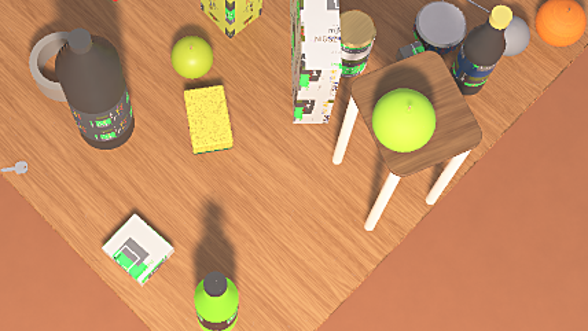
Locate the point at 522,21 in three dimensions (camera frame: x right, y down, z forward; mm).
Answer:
(370, -233, 1593)

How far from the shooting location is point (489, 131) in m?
1.592

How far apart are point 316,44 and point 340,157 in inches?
8.49

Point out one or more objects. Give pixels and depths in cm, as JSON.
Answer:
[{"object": "sponge", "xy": [208, 120], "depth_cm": 153.2}, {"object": "can", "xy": [356, 41], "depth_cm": 149.3}, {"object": "box", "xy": [313, 6], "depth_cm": 140.3}]

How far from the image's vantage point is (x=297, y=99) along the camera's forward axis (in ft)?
4.846

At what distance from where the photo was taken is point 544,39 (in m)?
1.614

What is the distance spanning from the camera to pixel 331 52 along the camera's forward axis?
1381 millimetres

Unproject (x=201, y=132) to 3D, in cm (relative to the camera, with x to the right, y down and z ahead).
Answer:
(-14.4, -5.1, 152.4)

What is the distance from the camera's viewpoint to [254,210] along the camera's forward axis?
152.7 centimetres

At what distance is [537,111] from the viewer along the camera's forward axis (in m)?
2.294

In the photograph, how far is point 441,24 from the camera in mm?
1609

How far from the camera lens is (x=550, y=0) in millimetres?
1608
